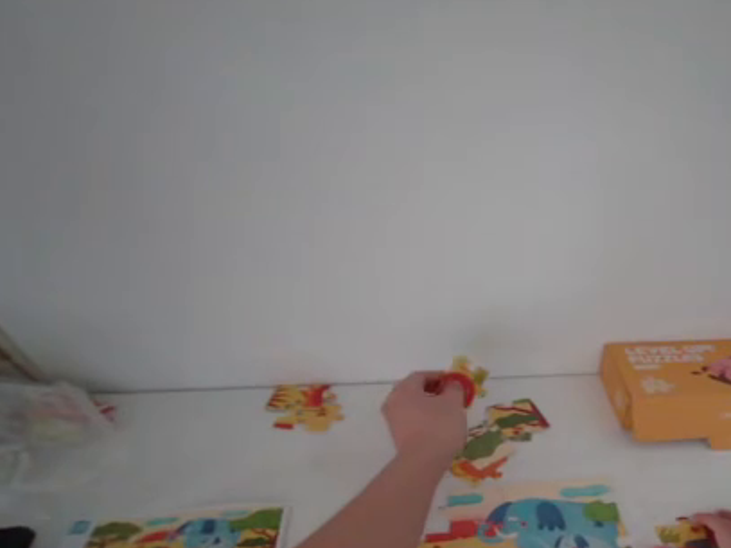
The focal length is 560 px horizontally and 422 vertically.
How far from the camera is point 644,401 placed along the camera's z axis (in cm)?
49.0

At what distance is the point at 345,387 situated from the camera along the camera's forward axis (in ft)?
2.150

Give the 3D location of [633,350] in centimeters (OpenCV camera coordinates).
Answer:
(28.6, 9.9, 56.6)

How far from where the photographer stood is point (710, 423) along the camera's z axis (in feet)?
1.555

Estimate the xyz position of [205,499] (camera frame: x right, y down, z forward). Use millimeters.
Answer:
(-148, 266, 508)

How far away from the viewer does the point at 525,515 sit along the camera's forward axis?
427mm

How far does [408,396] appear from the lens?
1.592 ft

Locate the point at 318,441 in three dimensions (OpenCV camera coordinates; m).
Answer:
(-0.053, 0.220, 0.563)

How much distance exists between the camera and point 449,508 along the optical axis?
449 millimetres

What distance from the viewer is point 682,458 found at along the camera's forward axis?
18.11 inches

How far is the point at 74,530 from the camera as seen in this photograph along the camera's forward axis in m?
0.505

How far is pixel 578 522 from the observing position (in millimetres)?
406
